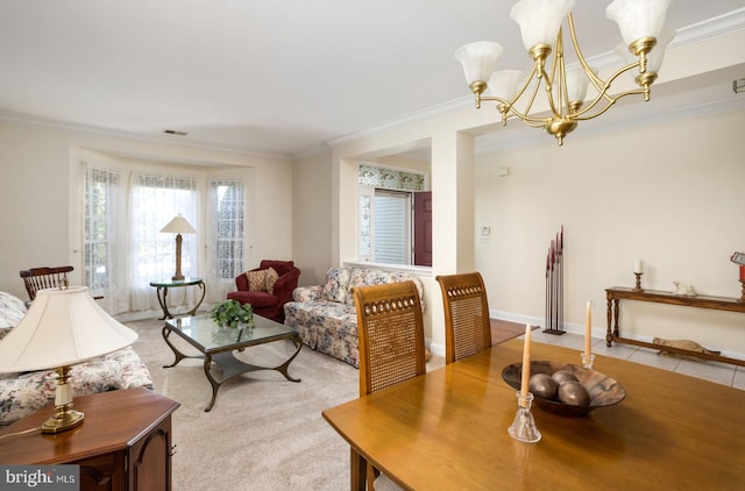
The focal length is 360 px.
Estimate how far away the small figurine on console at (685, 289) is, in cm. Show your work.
Edges: (673, 286), (697, 291)
Real size ≈ 24.7 cm
Apparent size = √((697 - 673)² + (291 - 286)²) = 25 px
Depth = focal length · real size / apparent size = 360 · 24.7 / 25 = 355.7 cm
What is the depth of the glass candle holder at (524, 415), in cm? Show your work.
Edges: (518, 392), (528, 443)
Real size ≈ 15.1 cm
Apparent size = √((528 - 518)² + (443 - 392)²) = 52 px
Depth = focal length · real size / apparent size = 360 · 15.1 / 52 = 104.5 cm
